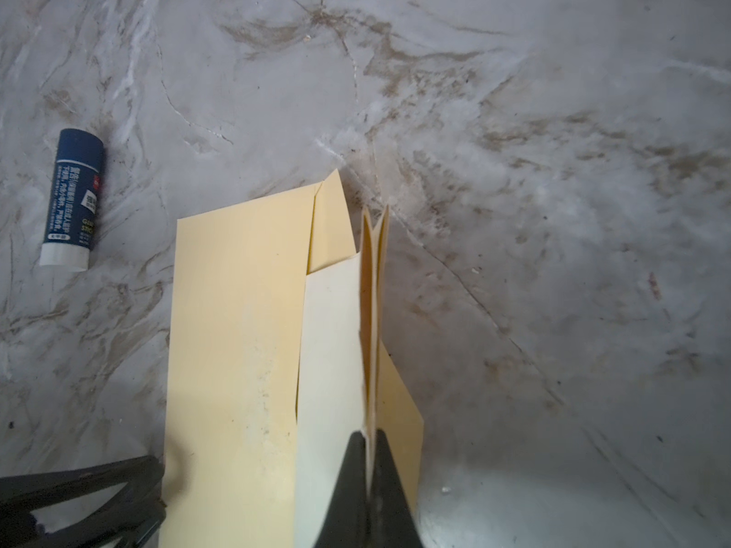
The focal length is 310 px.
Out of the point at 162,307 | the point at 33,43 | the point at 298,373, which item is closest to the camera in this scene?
the point at 298,373

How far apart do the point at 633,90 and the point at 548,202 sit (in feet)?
0.17

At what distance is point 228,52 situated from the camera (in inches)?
8.51

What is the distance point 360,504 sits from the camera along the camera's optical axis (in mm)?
67

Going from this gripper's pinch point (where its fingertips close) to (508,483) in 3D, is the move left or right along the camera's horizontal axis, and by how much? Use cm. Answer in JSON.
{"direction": "right", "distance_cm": 5.6}

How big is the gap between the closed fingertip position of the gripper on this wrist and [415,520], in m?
0.06

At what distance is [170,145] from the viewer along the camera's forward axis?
0.22m

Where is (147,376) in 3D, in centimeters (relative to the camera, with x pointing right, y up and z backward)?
(-13.7, -6.0, -19.5)

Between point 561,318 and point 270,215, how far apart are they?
15.2 cm

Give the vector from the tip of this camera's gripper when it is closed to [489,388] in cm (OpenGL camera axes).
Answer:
(5.1, 0.6, -3.1)

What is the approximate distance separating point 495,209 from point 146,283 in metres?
0.22

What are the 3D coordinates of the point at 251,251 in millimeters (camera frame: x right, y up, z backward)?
(-66, 12, -179)

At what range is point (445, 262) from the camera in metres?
0.14

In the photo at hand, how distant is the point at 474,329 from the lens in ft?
0.43

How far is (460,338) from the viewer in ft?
0.44

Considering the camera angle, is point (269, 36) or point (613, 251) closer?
point (613, 251)

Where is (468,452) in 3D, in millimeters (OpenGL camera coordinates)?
(42, -68, -125)

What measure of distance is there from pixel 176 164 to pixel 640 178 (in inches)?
10.32

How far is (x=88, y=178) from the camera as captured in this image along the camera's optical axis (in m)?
0.23

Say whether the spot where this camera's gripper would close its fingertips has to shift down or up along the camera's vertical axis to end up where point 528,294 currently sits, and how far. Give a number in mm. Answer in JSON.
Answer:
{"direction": "up", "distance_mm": 42}

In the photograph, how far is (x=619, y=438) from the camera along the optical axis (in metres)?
0.11

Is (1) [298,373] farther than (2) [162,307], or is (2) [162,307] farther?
(2) [162,307]

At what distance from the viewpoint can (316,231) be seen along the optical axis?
0.539 feet

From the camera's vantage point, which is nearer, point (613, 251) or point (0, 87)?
point (613, 251)

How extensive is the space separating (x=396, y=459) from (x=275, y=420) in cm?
6.4

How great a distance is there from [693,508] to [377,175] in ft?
0.55

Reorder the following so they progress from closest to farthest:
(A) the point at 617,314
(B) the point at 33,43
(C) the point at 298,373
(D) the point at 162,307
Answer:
(A) the point at 617,314 → (C) the point at 298,373 → (D) the point at 162,307 → (B) the point at 33,43
